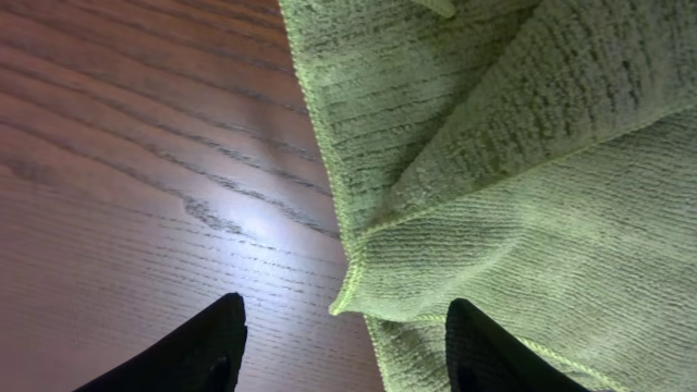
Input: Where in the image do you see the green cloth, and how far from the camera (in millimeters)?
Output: [512, 163], 105 mm
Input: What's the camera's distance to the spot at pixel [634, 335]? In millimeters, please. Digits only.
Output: 154
